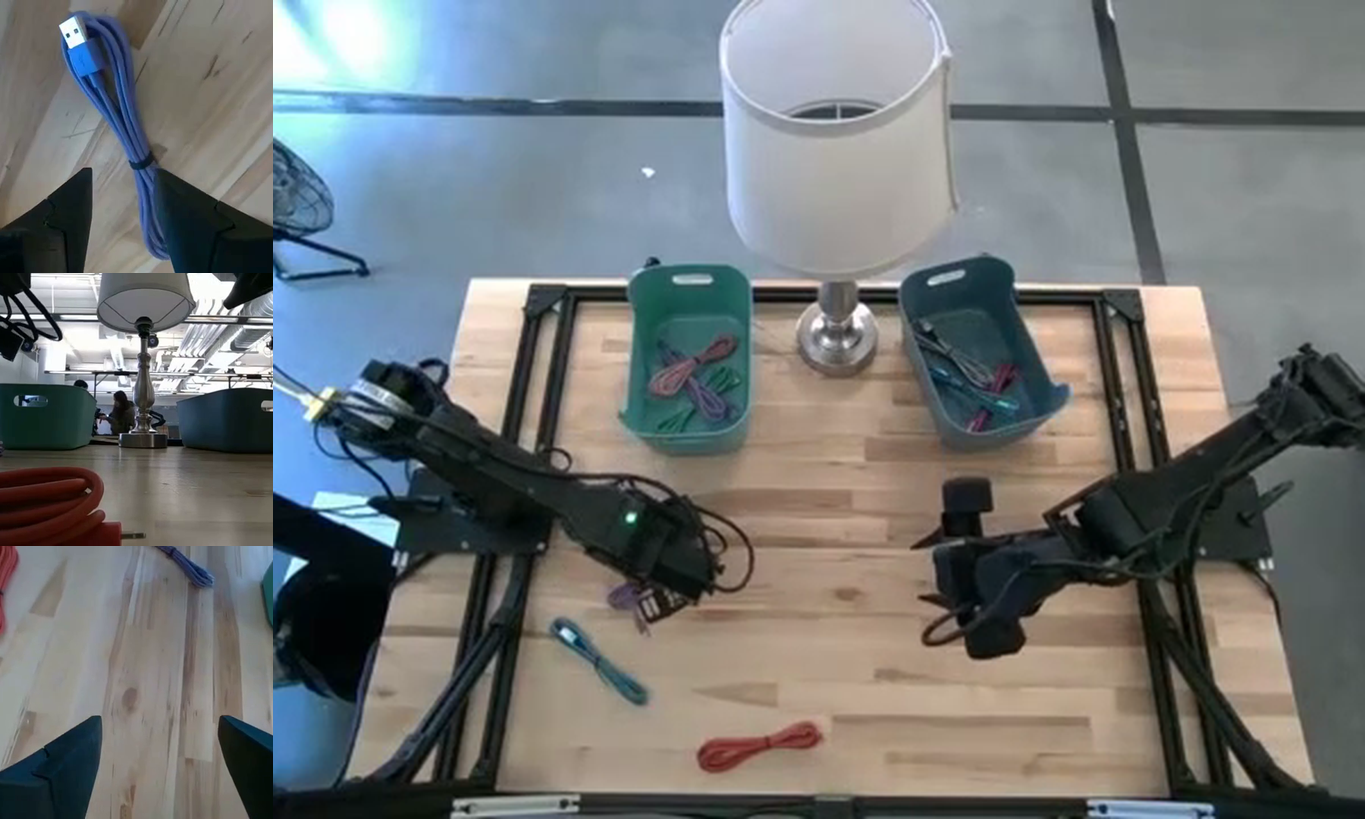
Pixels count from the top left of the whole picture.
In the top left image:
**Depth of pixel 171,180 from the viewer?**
Around 92 millimetres.

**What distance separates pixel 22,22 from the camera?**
Around 131 millimetres.

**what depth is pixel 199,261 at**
Around 67 millimetres.

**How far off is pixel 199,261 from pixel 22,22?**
Around 141 millimetres.

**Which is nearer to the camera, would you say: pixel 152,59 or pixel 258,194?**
Pixel 152,59.

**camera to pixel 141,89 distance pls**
Around 142 millimetres.

